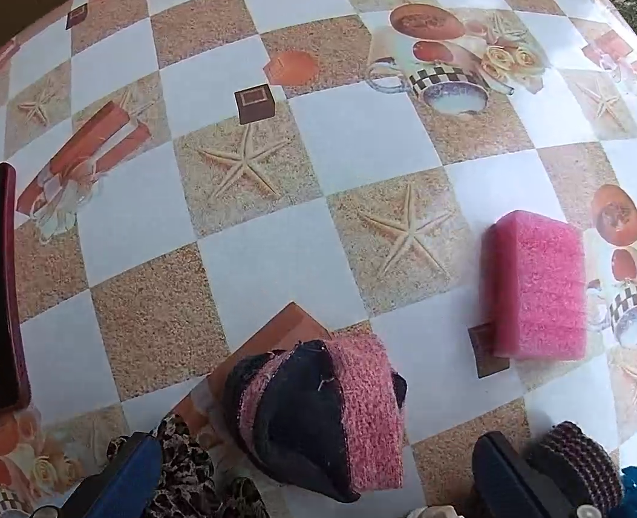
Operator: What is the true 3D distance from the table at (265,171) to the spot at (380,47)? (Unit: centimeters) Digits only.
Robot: 11.0
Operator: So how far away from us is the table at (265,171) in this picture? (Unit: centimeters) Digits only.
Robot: 18.3
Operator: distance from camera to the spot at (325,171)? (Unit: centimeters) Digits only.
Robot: 18.3
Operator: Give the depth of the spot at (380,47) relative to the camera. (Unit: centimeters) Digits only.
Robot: 20.1
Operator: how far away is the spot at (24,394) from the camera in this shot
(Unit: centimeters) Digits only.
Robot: 15.4
